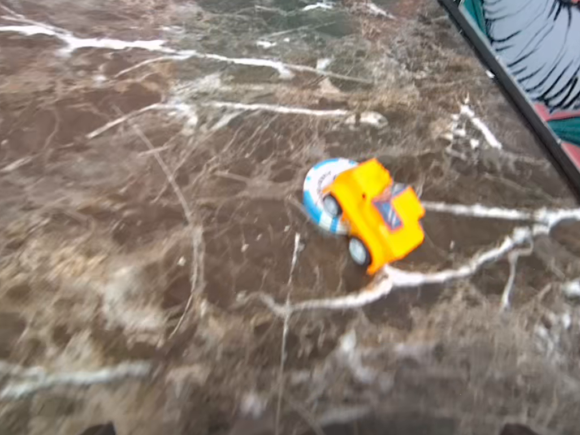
### I'd like to know the width of the small orange toy car. Roughly is fine.
30mm

### Estimate how far from the lens the small orange toy car is. Roughly is fine.
160mm

